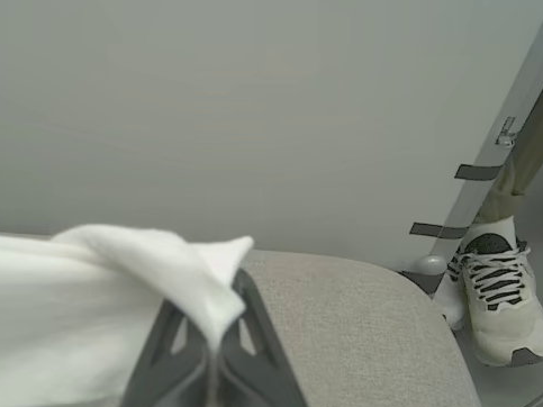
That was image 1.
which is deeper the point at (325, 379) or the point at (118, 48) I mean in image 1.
point at (118, 48)
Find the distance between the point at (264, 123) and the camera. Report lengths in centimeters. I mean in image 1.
61.8
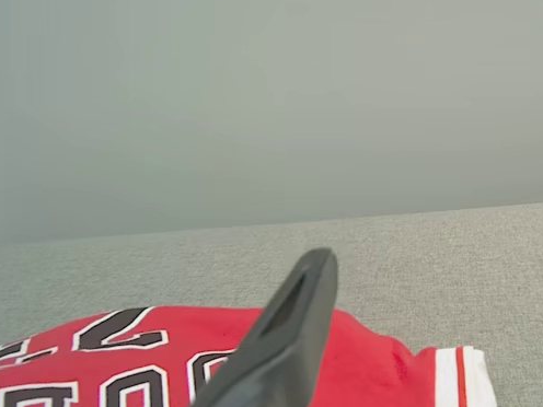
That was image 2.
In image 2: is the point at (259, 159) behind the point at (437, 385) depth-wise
yes
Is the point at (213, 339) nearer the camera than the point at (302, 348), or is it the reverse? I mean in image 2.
point at (302, 348)
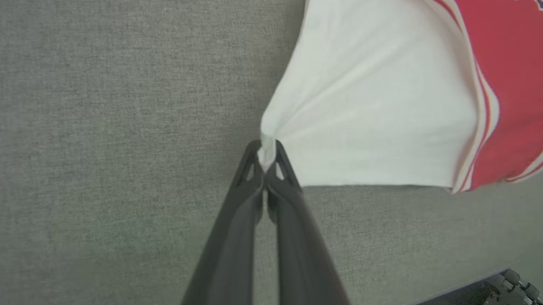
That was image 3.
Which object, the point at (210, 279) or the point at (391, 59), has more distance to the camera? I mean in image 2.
point at (391, 59)
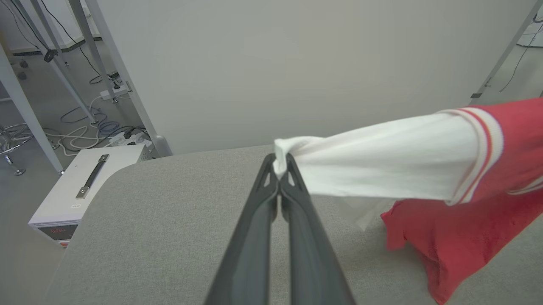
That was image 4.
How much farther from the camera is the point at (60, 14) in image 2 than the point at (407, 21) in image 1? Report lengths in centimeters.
14.1
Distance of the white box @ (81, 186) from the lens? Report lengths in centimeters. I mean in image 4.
68.5
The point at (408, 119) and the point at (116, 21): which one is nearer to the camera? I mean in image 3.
point at (116, 21)
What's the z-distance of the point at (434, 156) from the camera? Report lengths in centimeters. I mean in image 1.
64.0
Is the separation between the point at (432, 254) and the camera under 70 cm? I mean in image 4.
yes
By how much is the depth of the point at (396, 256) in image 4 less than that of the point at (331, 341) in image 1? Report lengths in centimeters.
13.5
